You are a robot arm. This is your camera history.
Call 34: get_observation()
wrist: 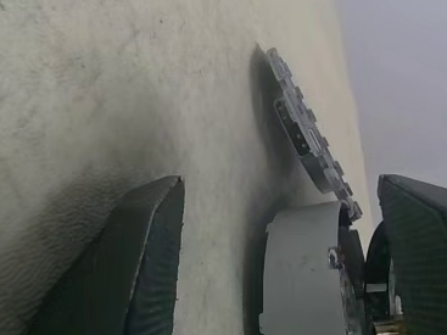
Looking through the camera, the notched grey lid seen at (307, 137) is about 18.2 cm away.
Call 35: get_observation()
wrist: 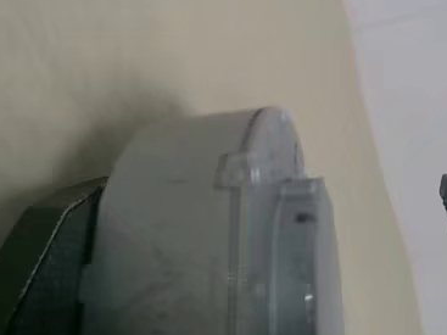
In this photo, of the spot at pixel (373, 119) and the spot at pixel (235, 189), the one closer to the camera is the spot at pixel (235, 189).
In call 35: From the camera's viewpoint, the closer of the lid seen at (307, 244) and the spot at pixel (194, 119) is the lid seen at (307, 244).
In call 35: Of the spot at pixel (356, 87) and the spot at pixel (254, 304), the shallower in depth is the spot at pixel (254, 304).
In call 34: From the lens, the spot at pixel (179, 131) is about 11.9 cm away.
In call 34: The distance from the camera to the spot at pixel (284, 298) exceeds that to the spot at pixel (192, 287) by 2.3 cm.
